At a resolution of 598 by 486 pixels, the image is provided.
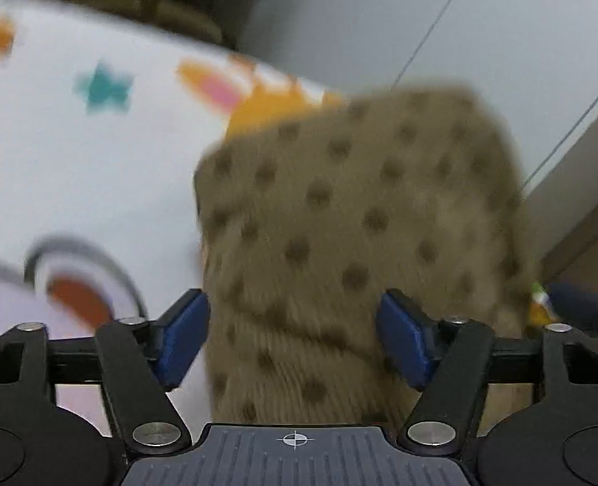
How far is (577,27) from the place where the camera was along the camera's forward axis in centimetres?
61.2

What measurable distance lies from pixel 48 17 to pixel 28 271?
23.0 cm

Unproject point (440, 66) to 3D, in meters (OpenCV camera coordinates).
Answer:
(0.286, -0.346, 0.857)

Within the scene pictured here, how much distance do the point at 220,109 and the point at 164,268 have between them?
5.80 inches

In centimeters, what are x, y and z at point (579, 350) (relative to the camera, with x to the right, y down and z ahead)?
(5.7, 2.4, 8.2)

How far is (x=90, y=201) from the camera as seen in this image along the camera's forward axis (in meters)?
0.235

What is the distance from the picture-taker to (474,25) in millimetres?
777

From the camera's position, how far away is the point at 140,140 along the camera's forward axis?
0.279 m

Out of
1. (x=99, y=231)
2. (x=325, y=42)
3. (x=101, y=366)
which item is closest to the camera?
(x=101, y=366)

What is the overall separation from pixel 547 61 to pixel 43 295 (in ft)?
2.600

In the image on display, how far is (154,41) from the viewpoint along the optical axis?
347mm

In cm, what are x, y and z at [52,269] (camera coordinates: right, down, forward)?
(-11.8, 1.5, 20.2)

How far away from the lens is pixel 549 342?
3.35 inches

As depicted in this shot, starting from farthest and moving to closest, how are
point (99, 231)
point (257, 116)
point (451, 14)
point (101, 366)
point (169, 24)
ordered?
point (169, 24)
point (451, 14)
point (257, 116)
point (99, 231)
point (101, 366)

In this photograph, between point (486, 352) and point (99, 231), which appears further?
point (99, 231)

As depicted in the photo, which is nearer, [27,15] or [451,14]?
[27,15]

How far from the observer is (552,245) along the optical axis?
1154mm

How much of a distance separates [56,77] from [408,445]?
1.014 feet

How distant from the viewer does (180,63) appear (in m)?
0.344

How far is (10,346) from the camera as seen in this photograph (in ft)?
0.276

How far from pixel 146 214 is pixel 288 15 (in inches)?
47.55

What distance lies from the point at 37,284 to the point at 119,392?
0.149m

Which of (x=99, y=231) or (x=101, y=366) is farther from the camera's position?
(x=99, y=231)
